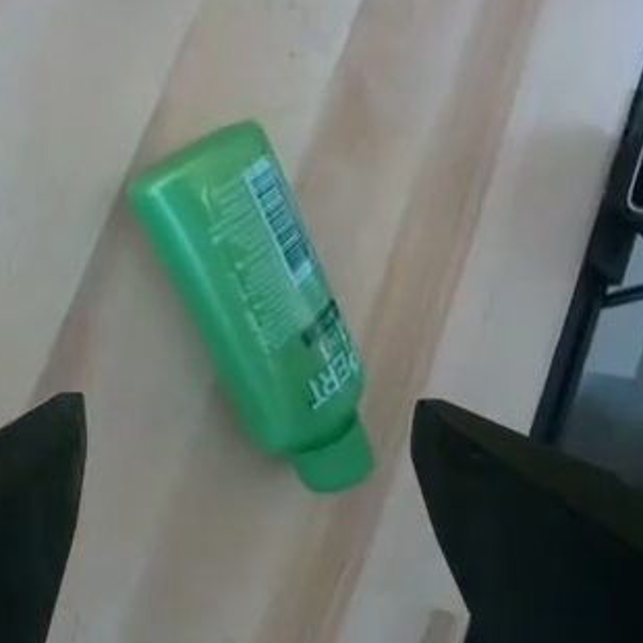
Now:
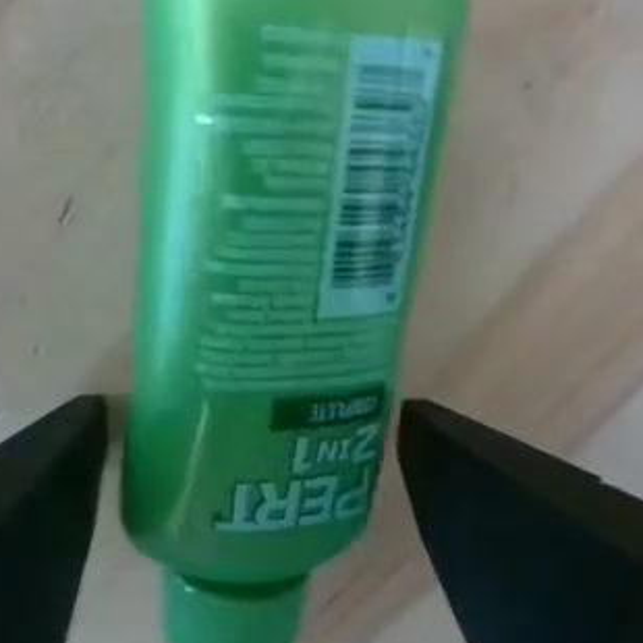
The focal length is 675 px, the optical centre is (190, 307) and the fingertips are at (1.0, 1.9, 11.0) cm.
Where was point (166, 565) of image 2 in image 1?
[292, 452]
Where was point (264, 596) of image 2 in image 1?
[344, 434]
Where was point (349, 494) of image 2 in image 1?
[351, 356]
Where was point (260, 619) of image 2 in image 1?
[349, 448]
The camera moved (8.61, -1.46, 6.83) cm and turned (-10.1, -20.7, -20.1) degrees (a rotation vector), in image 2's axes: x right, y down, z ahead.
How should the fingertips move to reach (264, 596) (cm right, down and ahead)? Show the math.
Same point in image 1: (344, 434)
Lens distortion: small
Corrected for the turn = (344, 434) rotated by (10.1, 20.7, 20.1) degrees = (581, 421)
Parallax in x = 581 − 264 = 317 px
Pixels from centre = 581 − 190 = 391 px
Depth = (focal length × move right − pixels from centre × move ahead) / parallax = (675 × 8.61 − 391 × 6.83) / 317 = (5811.75 − 2670.53) / 317 = 3141.22 / 317 = 9.9 cm
Right of the camera = (x − centre x) × depth / focal length = (264 − 190) × 9.9 / 675 = 1.1 cm
Down from the camera = (y − centre y) × depth / focal length = (596 − 307) × 9.9 / 675 = 4.2 cm
Offset = (right, down, depth) − fingertips = (1.1, 4.2, 9.9) − (1.0, 1.9, 11.0) = (0.1, 2.3, -1.1) cm
Between the fingers? no
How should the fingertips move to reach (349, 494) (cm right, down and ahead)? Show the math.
Same point in image 1: (351, 356)
Lens distortion: small
Corrected for the turn = (351, 356) rotated by (10.1, 20.7, 20.1) degrees = (629, 345)
Parallax in x = 629 − 349 = 280 px
Pixels from centre = 629 − 190 = 439 px
Depth = (focal length × move right − pixels from centre × move ahead) / parallax = (675 × 8.61 − 439 × 6.83) / 280 = (5811.75 − 2998.37) / 280 = 2813.38 / 280 = 10.0 cm
Right of the camera = (x − centre x) × depth / focal length = (349 − 190) × 10.0 / 675 = 2.4 cm
Down from the camera = (y − centre y) × depth / focal length = (494 − 307) × 10.0 / 675 = 2.8 cm
Offset = (right, down, depth) − fingertips = (2.4, 2.8, 10.0) − (1.0, 1.9, 11.0) = (1.4, 0.9, -1.0) cm
Between the fingers? yes
